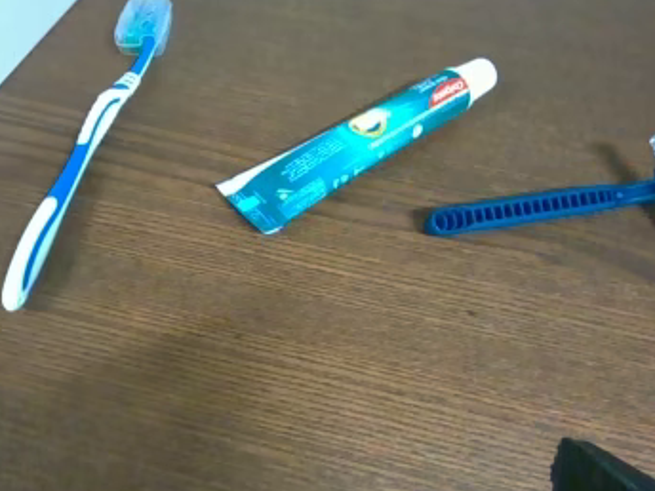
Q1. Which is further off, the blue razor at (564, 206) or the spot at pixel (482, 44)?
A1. The spot at pixel (482, 44) is deeper.

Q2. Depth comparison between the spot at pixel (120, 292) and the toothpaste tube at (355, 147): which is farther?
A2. The toothpaste tube at (355, 147).

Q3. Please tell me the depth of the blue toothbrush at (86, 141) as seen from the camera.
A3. About 25 cm.

